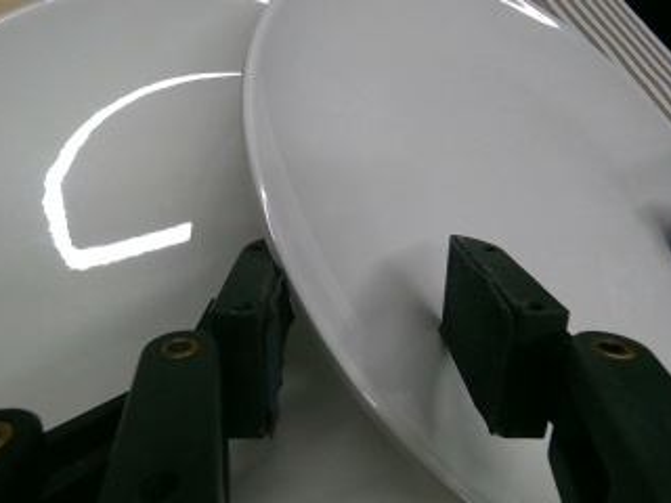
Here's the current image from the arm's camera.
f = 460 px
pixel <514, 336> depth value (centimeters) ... 7
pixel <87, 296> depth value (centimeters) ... 11
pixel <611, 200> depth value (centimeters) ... 19
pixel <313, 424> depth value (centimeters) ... 10
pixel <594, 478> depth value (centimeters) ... 6
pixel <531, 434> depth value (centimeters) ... 8
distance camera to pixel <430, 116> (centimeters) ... 15
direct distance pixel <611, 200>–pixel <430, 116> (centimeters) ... 9
